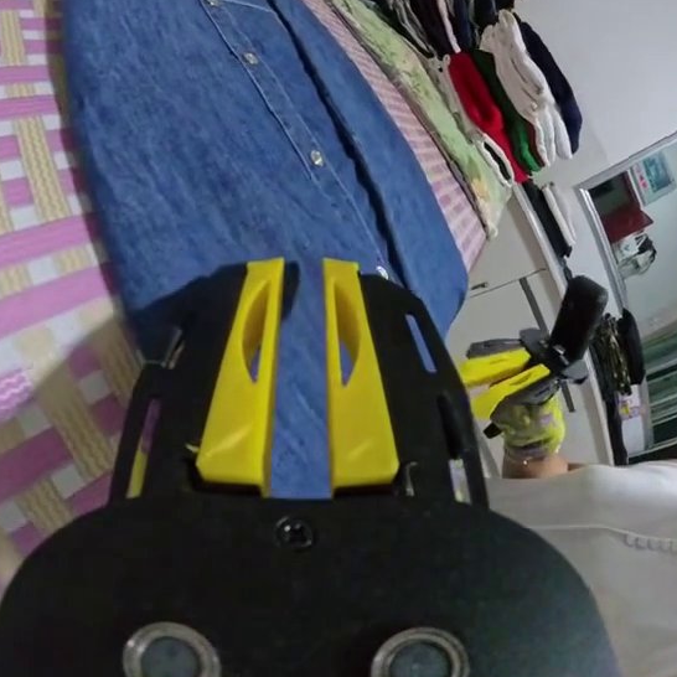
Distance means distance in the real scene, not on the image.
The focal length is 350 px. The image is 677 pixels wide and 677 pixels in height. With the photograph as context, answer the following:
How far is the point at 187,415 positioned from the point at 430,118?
66.1cm

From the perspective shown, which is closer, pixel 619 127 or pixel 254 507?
pixel 254 507

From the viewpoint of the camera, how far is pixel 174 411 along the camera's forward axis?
74 mm

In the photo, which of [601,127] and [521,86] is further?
[601,127]

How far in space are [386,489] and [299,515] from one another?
0.069 feet

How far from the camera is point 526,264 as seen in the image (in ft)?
4.860

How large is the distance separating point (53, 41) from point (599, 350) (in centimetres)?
207.1

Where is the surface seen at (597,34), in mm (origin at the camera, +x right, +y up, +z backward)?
(1344, 1390, -1007)

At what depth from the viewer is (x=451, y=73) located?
0.600 m

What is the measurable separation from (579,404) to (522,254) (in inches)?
33.10

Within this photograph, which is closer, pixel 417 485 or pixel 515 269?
pixel 417 485

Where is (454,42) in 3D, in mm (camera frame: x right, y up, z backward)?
(357, 824, -742)

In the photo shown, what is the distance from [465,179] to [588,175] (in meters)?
1.475

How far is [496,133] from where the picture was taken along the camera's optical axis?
0.609 m

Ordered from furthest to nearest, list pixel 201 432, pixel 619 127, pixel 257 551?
pixel 619 127
pixel 201 432
pixel 257 551

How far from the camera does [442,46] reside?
0.738m

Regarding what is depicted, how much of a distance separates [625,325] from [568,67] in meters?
1.335

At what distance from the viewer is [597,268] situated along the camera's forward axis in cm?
165.7

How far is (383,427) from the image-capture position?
0.076m

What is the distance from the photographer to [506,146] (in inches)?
25.71

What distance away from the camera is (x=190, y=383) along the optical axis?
0.079 meters

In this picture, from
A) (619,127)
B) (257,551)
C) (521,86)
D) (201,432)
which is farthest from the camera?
(619,127)

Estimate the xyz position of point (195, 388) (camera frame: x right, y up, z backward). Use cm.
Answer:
(-3.3, -1.3, -7.8)
